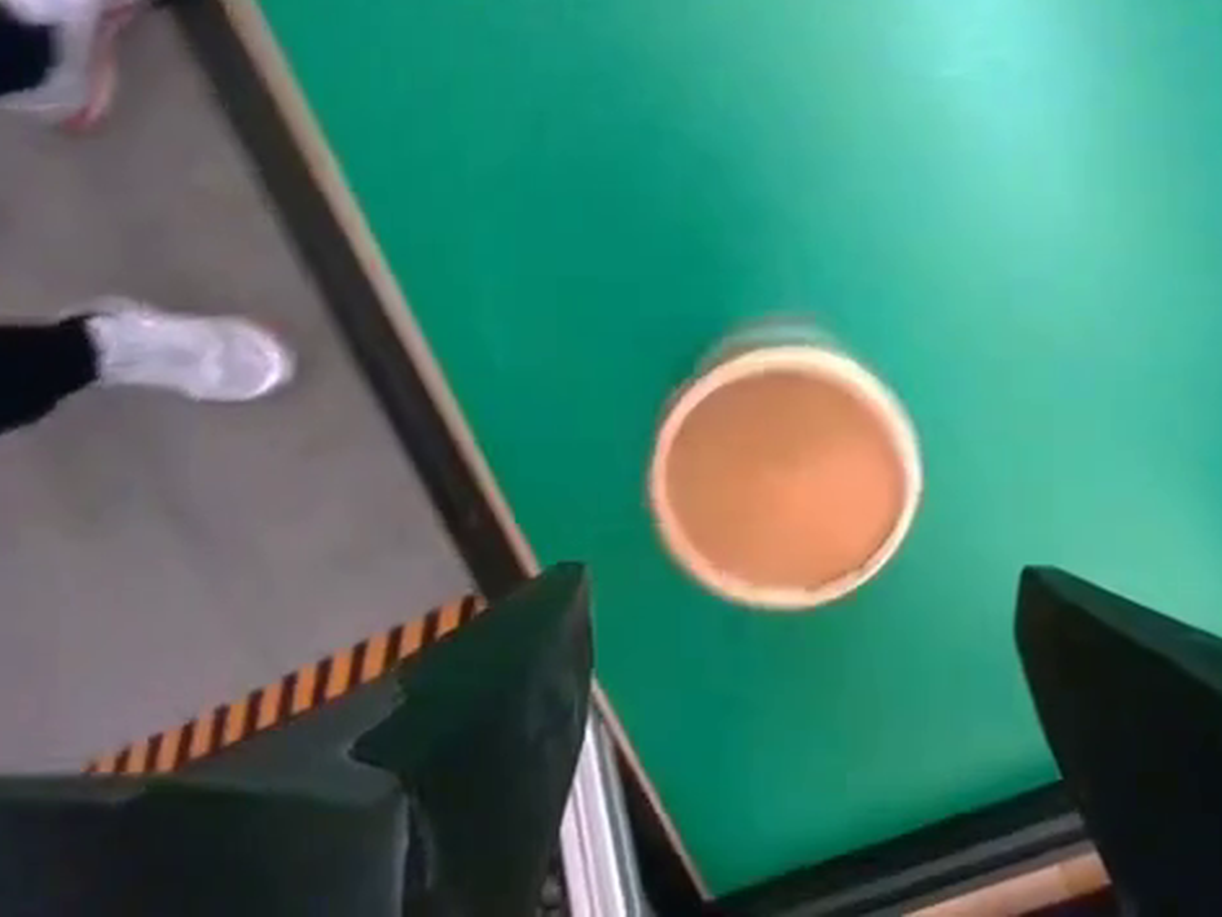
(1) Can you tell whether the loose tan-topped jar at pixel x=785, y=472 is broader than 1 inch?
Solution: Yes
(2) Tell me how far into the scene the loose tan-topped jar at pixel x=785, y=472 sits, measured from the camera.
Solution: Around 18.6 centimetres.
